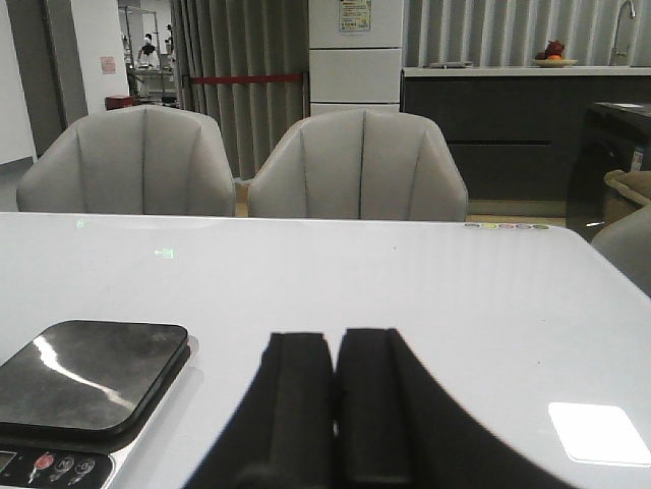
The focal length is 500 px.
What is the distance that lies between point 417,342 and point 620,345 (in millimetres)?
199

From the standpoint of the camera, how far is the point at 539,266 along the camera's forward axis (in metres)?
0.69

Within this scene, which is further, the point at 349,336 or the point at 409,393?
the point at 349,336

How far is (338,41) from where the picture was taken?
3.08m

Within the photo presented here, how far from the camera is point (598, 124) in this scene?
6.326 ft

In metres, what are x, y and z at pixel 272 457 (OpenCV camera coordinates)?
(-0.008, 0.034, 0.075)

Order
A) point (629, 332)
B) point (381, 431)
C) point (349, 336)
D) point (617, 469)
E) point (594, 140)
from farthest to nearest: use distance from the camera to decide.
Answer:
point (594, 140)
point (629, 332)
point (617, 469)
point (349, 336)
point (381, 431)

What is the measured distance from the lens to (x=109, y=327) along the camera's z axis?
0.47 metres

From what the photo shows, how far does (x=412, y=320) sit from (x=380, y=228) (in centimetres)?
30.8

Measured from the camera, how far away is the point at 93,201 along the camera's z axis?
1194 millimetres

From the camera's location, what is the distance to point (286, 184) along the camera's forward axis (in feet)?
3.73

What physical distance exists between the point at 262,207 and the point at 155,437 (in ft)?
2.48

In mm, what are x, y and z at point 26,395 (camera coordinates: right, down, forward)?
(-220, 121, 376)

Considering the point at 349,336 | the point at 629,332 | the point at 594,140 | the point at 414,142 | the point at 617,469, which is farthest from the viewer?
the point at 594,140

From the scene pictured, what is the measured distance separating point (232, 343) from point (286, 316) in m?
0.08

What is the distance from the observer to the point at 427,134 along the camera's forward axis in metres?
1.11

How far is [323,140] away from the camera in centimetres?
117.1

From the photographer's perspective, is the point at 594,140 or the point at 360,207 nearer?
the point at 360,207

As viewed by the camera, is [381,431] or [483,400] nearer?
[381,431]

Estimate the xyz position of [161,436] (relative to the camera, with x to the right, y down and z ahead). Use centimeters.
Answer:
(-12.2, 15.5, 38.3)

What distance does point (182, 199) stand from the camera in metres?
1.19

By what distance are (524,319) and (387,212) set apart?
619 mm

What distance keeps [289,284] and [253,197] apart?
496 millimetres
